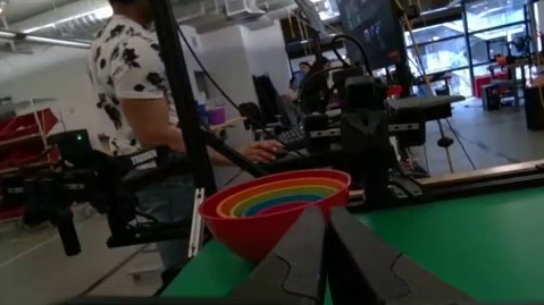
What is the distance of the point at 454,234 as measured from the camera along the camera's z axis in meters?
0.558

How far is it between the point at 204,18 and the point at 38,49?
196.9 cm

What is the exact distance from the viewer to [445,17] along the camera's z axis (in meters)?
4.971

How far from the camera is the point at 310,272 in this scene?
6.8 centimetres

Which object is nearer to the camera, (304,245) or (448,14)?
(304,245)

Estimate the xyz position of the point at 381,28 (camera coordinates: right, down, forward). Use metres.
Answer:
(0.359, -0.406, 1.205)

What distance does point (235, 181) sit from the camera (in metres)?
0.805

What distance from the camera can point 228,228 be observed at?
1.781 ft

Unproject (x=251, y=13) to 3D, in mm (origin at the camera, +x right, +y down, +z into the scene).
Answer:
(-261, -1821, 4866)

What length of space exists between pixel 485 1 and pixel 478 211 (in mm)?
5321

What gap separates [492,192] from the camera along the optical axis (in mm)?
693

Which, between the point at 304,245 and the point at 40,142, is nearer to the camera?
the point at 304,245

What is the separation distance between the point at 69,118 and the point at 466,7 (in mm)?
5138

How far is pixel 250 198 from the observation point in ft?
2.308

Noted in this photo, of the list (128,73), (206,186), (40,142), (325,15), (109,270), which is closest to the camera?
(206,186)

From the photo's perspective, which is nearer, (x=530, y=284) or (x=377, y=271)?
(x=377, y=271)

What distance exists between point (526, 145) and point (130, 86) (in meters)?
3.559

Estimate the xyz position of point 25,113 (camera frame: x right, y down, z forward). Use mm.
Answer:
(-2581, -403, 3966)

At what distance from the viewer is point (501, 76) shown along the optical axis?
479.0 cm

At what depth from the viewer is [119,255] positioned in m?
2.897

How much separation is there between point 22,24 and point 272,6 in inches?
114.27

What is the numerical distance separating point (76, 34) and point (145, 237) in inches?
167.23

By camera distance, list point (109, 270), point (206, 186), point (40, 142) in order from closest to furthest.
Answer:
point (206, 186), point (109, 270), point (40, 142)
